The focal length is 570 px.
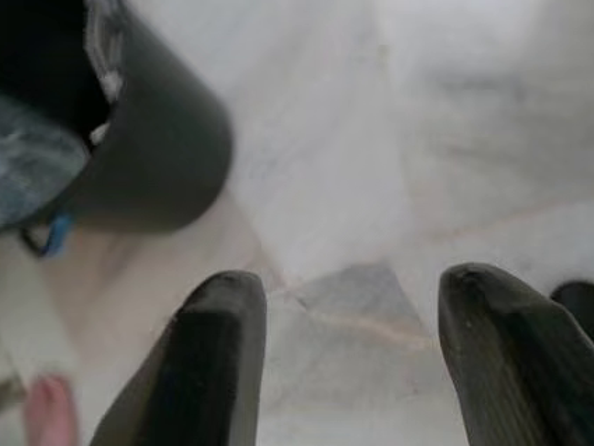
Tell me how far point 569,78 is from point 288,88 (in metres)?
0.331

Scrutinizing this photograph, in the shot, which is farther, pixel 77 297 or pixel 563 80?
pixel 77 297

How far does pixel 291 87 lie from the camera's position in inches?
29.19

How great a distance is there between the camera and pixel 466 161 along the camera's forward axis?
25.88 inches

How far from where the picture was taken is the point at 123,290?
0.807 metres

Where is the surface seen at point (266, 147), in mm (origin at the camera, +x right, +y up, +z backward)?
(-39, 96, -743)

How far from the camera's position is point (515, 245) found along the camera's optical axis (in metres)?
0.628

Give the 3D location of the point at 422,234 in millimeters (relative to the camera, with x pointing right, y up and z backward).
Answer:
(146, -14, -662)

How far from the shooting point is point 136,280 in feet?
2.624

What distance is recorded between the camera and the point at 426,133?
0.676m

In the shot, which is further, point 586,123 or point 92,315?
point 92,315

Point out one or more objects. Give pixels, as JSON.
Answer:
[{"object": "bin", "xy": [98, 94]}]

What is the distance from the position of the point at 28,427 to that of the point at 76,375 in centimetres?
9.5

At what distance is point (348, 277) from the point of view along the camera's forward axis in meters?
0.684

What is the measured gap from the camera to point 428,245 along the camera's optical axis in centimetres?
65.8

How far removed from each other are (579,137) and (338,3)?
0.334m

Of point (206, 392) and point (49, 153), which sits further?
point (49, 153)

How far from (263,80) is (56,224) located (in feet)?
1.139
